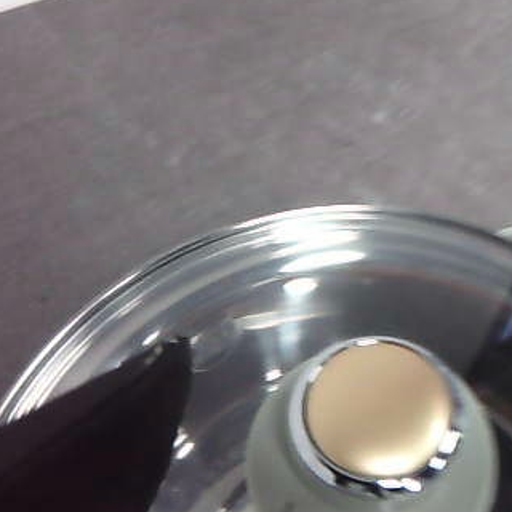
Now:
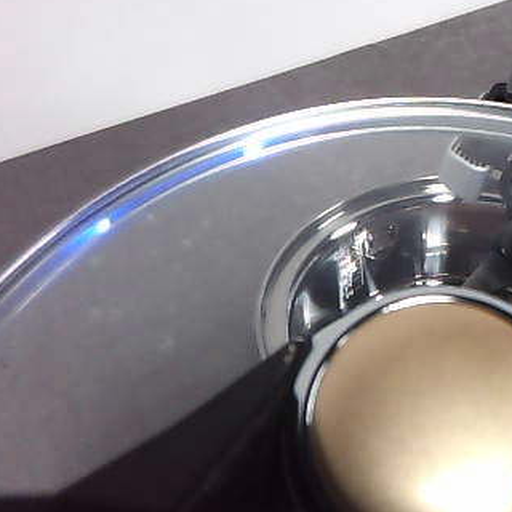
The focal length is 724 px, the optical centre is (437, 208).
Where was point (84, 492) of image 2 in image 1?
on the gripper
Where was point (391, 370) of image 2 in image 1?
moved
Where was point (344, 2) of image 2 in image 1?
out of view
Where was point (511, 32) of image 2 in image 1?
out of view
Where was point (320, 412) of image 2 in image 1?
moved
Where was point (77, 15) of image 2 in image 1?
out of view
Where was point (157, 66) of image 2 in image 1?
out of view
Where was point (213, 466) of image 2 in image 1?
on the gripper
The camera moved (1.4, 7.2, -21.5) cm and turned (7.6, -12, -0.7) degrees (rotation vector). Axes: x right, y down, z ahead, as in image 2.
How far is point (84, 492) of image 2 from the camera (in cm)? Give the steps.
Same point in image 1: it moves with the camera, so can't triangulate
Depth by eye ~ 8.0 cm
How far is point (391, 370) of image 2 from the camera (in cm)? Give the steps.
Same point in image 1: it moved, so can't triangulate
Depth by eye ~ 10.6 cm
